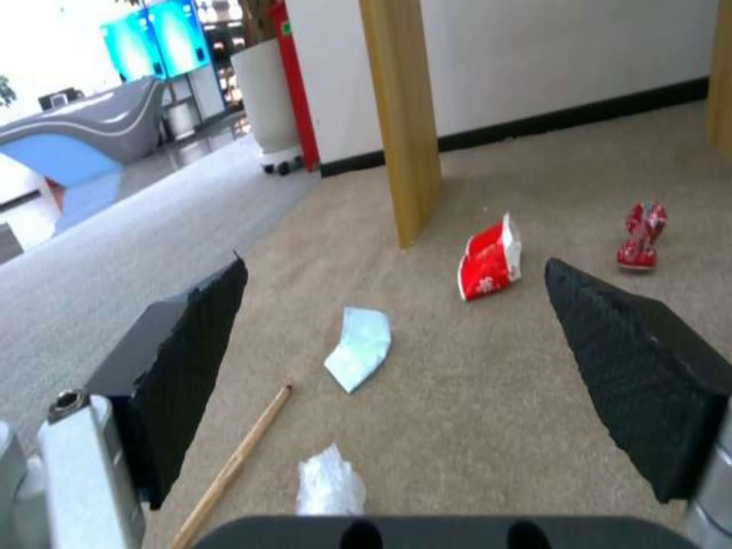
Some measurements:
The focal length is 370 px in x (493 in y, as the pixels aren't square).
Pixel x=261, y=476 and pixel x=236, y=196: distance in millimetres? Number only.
1506
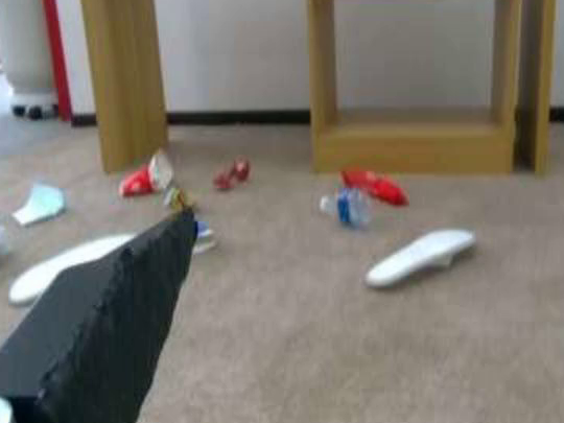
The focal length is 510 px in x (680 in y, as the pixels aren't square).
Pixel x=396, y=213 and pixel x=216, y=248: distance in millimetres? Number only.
414
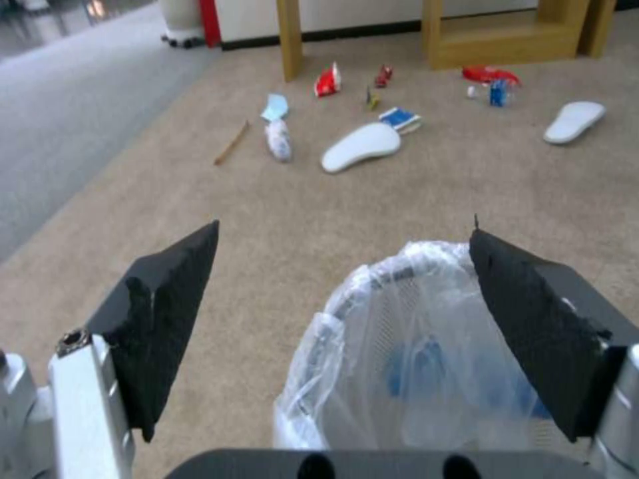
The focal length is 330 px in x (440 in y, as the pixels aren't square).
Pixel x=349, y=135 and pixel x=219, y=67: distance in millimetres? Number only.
1181
